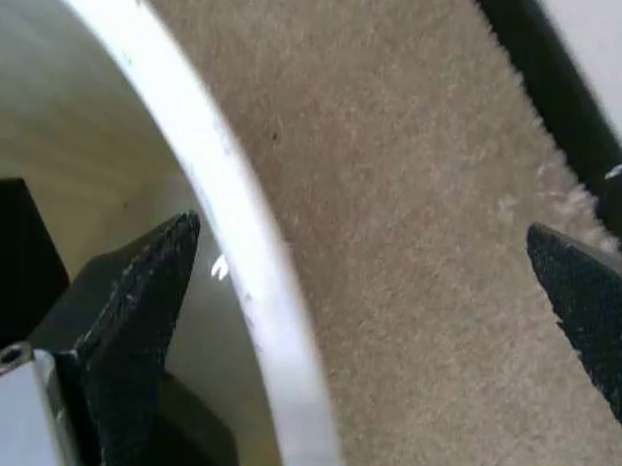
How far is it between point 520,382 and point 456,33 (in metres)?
0.239

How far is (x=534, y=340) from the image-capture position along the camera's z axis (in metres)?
0.331

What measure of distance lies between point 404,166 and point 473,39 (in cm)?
10.6

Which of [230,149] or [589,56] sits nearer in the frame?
[230,149]

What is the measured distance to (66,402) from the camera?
0.222 ft

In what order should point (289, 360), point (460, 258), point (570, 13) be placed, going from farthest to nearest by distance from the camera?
point (460, 258), point (570, 13), point (289, 360)

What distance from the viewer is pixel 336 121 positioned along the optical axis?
1.116 ft

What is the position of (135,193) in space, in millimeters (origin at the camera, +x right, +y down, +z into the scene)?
(-159, -27, 340)

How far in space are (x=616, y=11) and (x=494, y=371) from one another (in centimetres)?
22.3

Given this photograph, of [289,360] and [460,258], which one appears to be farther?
[460,258]

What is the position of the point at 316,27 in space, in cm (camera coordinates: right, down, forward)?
(0.5, -14.1, 34.1)

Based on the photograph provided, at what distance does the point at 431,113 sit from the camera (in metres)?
0.337

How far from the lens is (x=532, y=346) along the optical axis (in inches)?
13.05

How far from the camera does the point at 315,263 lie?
339 mm

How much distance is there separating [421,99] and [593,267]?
0.267m

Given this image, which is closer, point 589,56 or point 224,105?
point 589,56

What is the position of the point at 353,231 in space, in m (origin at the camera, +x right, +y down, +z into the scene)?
(0.038, -0.001, 0.339)

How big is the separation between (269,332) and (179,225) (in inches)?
2.14

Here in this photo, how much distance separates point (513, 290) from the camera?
33.3cm

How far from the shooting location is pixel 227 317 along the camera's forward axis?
34.1 cm

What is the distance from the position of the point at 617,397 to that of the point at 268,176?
287mm

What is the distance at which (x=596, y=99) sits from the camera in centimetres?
28.2

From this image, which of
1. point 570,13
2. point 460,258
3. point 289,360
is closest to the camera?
point 289,360
